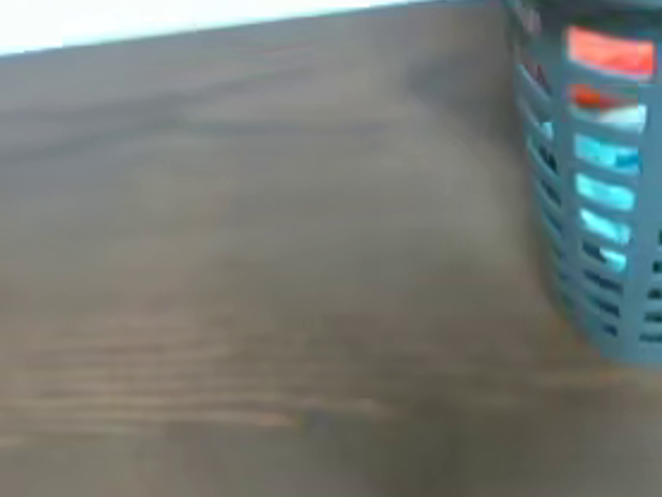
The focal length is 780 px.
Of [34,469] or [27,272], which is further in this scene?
[27,272]

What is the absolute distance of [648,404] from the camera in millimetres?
383

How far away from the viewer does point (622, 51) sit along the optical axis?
217 mm

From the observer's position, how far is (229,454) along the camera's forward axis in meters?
0.42

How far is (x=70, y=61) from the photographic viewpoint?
0.66 m

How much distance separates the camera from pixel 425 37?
58.8cm

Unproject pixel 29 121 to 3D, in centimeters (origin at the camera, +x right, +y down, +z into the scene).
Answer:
(-22.7, -9.6, 62.5)

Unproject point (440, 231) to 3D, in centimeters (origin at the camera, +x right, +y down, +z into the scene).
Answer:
(6.8, -1.0, 47.7)

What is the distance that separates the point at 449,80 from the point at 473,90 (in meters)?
0.02

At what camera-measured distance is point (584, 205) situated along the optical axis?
28.5 cm

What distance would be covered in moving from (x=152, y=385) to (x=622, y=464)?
0.26 m

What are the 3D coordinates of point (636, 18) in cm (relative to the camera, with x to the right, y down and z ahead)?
(8.0, -6.0, 19.8)

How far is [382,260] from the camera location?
18.67 inches

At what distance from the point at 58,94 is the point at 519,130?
14.15 inches

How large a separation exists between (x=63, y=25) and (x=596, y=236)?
20.32 inches

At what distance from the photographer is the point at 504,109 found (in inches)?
20.75

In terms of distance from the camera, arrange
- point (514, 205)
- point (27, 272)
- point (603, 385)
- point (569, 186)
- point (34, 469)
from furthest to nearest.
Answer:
point (27, 272) → point (514, 205) → point (34, 469) → point (603, 385) → point (569, 186)

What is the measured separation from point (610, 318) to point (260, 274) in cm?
21.9

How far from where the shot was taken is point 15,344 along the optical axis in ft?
1.63

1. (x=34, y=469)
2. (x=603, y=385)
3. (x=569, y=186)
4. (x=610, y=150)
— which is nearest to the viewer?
(x=610, y=150)

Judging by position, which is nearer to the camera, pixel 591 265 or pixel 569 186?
pixel 569 186

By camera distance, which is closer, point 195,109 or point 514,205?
point 514,205

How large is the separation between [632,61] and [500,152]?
0.29m
